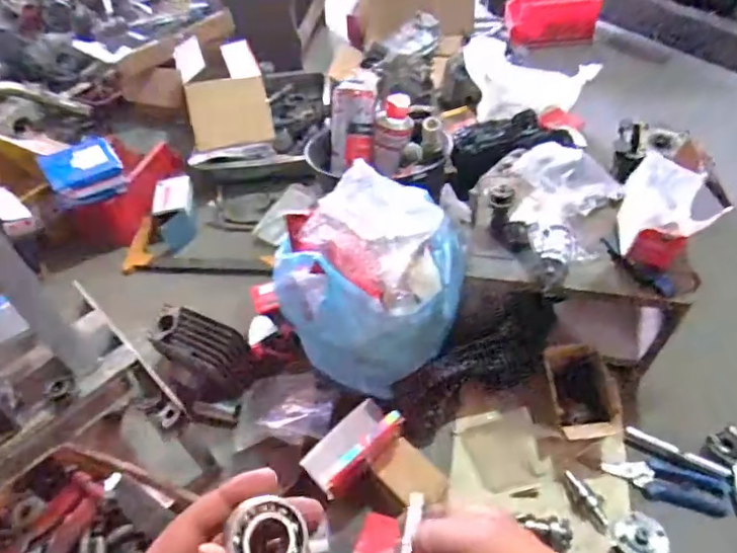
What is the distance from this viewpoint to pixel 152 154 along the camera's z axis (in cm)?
122.0

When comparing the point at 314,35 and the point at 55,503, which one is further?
the point at 314,35

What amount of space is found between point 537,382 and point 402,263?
267mm

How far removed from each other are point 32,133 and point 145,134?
28.9 centimetres

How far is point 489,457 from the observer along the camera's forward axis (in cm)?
81.4

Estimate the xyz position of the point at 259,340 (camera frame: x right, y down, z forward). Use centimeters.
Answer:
(-16.5, 9.8, 86.9)

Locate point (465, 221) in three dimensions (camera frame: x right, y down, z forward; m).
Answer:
(0.172, -0.098, 1.020)

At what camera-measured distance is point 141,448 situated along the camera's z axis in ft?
2.870

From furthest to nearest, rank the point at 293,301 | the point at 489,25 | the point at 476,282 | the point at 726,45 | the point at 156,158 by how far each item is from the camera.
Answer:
the point at 489,25 → the point at 726,45 → the point at 156,158 → the point at 476,282 → the point at 293,301

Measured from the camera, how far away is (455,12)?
161.4 cm

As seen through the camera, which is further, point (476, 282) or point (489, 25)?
point (489, 25)

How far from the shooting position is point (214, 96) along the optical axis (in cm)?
124.2

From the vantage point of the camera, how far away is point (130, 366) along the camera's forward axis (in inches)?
28.75

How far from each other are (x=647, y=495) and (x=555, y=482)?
0.113 meters

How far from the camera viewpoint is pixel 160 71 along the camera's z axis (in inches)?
56.92

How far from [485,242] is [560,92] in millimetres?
476

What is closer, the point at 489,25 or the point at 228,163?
the point at 228,163

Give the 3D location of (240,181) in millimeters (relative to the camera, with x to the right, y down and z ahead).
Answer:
(-283, -209, 1266)

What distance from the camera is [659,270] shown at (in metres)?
0.694

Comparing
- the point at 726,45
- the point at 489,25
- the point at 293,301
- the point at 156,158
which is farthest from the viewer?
the point at 489,25

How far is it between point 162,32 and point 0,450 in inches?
43.90

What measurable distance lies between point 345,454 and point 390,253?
265 mm

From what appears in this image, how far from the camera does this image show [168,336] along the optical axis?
86.3 centimetres
